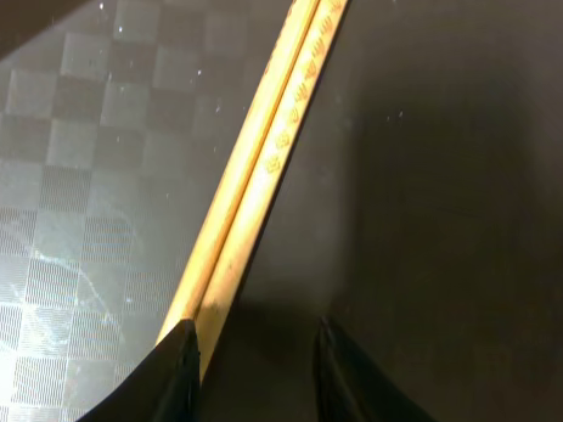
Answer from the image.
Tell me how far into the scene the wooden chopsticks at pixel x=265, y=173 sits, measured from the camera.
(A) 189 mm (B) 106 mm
(B)
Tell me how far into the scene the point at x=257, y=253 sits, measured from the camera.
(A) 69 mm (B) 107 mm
(B)
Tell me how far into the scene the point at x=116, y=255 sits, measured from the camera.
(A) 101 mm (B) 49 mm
(A)
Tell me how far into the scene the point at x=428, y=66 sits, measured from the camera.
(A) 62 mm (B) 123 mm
(B)
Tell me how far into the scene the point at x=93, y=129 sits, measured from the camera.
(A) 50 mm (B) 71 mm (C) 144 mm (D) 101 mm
(D)
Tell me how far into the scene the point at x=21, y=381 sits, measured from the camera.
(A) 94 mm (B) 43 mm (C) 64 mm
(A)
